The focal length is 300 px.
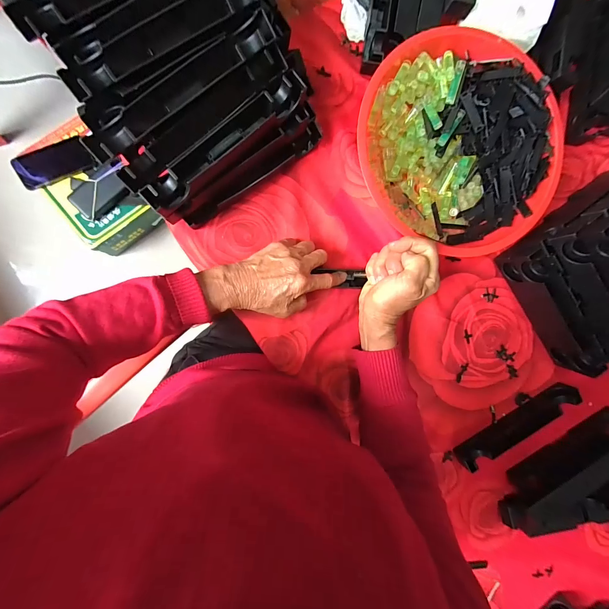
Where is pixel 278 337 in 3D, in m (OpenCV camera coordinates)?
(-0.035, 0.043, 0.404)

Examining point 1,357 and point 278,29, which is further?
point 278,29

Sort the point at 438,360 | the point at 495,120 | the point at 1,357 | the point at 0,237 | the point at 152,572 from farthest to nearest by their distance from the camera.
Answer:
the point at 0,237, the point at 438,360, the point at 495,120, the point at 1,357, the point at 152,572

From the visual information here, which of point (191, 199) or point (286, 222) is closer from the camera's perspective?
point (191, 199)

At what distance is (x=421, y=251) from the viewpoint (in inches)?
12.76

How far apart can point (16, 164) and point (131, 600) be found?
38.06 inches

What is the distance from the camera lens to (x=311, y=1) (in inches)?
15.30

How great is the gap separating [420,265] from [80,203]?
2.700 feet

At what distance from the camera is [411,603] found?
0.189 m

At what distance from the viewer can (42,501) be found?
155 mm

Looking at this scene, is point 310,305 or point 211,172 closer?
point 211,172

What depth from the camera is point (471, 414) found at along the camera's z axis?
454 millimetres

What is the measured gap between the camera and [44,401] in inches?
8.87

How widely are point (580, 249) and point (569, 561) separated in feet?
1.650

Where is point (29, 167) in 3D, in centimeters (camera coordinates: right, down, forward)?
(-67.0, -33.4, 74.1)

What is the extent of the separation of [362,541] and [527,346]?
41.0 cm

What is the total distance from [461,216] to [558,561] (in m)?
0.564

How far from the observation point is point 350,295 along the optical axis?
40.6cm

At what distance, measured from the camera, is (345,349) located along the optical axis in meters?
0.417

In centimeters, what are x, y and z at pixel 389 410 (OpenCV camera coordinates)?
(9.8, 12.1, 34.8)

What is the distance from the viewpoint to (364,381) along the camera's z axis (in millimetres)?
367

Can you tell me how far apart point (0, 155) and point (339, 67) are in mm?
1004

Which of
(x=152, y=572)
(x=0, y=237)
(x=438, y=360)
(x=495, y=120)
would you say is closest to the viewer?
(x=152, y=572)
